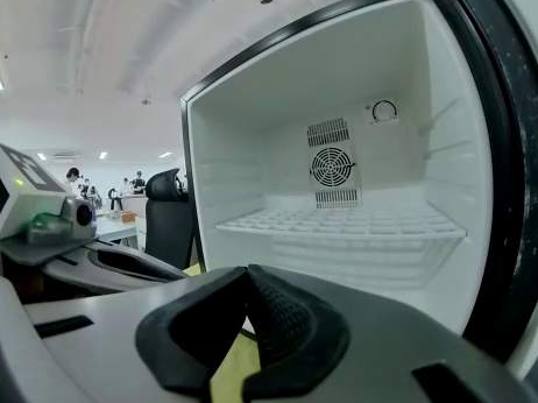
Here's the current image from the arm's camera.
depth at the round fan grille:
34.3 cm
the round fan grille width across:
8.0 cm
